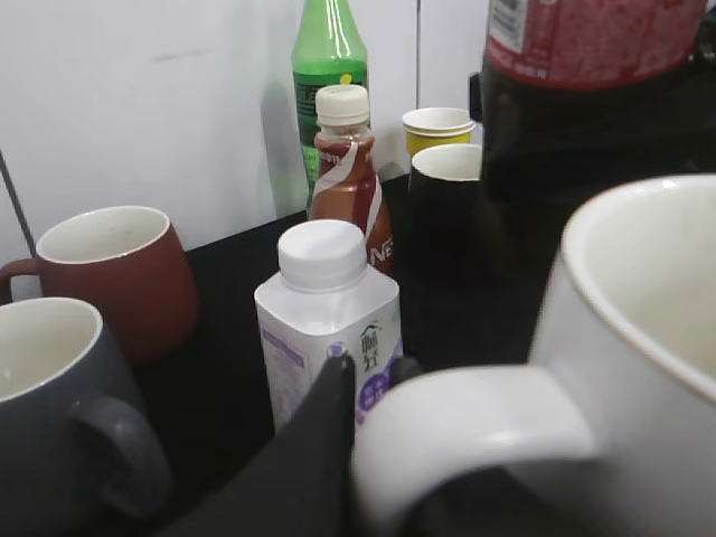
Q1. Tell me if the surface at (192,489) is nearer to the camera than 420 millimetres. Yes or no?
A1. Yes

Q2. Find the green bottle. Give the pixel, then the depth in mm.
A2. (328,67), 417 millimetres

Q3. Distance from the surface at (394,35) to the black mug located at (449,213)? (in mm) Leave out the unit.
A3. 241

Q4. Locate a Nescafe bottle and estimate the distance from the camera (mm).
A4. (347,179), 332 millimetres

Q5. Report the depth value at the surface at (48,406). (in mm) Leave out the unit.
A5. 225

